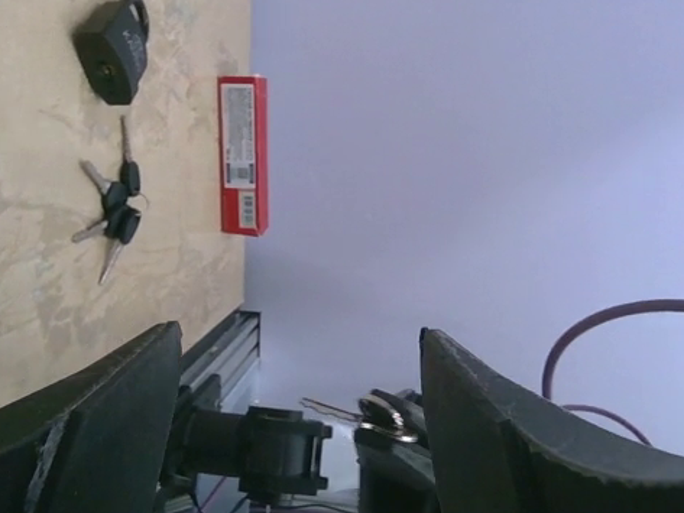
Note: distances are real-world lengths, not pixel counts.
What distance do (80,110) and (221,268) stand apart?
0.345 m

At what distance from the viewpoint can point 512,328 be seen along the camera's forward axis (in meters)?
0.821

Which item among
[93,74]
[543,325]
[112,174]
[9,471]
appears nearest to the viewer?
[9,471]

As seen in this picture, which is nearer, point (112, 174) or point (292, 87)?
point (112, 174)

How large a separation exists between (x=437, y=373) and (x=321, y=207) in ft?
2.332

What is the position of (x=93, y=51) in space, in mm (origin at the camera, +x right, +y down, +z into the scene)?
(-164, -135, 361)

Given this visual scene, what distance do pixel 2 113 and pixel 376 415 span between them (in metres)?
0.272

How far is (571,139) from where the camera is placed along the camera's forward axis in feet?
2.506

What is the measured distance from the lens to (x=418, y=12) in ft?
2.487

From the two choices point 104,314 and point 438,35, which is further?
point 438,35

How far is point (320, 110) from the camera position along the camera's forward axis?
0.796 metres

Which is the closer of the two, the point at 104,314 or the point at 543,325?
the point at 104,314

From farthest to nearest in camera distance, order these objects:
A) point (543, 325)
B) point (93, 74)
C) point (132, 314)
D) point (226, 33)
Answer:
point (543, 325) → point (226, 33) → point (132, 314) → point (93, 74)

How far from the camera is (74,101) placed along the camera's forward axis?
367 mm

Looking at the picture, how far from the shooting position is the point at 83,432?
84mm

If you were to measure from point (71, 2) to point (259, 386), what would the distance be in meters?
0.647

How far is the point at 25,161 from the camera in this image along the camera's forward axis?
0.325 metres

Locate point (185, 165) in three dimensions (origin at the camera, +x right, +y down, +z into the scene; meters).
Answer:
(-0.158, -0.092, 0.563)

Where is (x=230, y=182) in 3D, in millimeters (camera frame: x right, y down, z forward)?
(-132, -88, 664)

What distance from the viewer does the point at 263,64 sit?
79.2cm

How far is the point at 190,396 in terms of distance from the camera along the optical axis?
23.80 inches

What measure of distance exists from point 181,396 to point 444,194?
0.443m

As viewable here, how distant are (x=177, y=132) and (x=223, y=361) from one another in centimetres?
31.6
